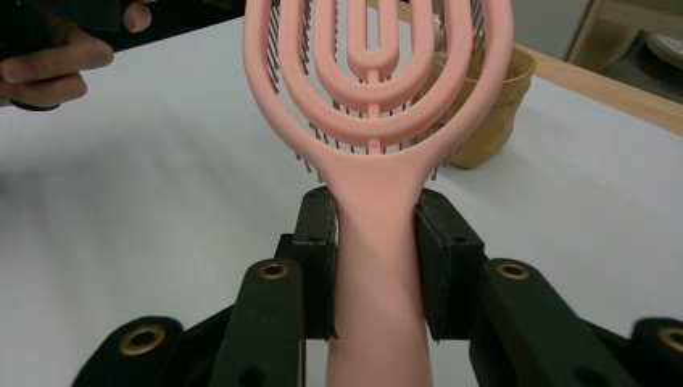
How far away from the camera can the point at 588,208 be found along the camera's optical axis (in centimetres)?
24.8

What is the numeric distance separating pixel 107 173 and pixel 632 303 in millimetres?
386

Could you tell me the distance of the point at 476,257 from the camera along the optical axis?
0.071 m

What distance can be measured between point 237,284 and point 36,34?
201 mm

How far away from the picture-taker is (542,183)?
0.267 metres

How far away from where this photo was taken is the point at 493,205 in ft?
0.831

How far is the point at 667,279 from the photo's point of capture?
0.209m

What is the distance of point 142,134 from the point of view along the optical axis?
0.330m

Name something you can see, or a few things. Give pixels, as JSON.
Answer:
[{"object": "pink hairbrush", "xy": [376, 104]}]

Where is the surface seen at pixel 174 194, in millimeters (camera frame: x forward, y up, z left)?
(275, 0, 130)

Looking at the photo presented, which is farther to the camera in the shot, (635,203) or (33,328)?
(635,203)

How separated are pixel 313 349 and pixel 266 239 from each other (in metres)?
0.083

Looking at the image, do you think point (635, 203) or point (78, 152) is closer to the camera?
point (635, 203)

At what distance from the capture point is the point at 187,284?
0.220 m

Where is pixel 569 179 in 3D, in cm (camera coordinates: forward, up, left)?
(26.9, 1.1, -17.8)

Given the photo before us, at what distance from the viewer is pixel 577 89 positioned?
38.3 centimetres

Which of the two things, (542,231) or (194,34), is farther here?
(194,34)

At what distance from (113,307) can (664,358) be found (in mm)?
248
